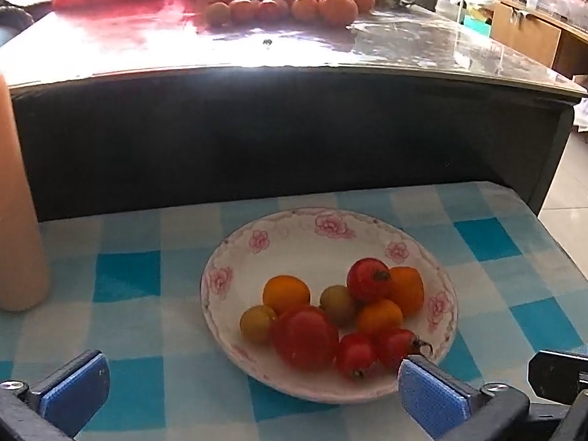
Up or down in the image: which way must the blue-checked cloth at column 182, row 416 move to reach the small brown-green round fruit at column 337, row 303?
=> Up
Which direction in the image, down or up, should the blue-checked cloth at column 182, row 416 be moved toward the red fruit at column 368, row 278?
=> Up
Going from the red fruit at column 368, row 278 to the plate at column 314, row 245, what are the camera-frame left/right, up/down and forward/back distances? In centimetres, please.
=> Left: 2.6 centimetres, then up: 2.3 centimetres, then forward: 8.7 centimetres
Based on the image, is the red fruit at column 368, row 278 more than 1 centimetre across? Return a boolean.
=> True
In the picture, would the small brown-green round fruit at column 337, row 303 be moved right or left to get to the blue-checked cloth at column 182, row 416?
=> Left
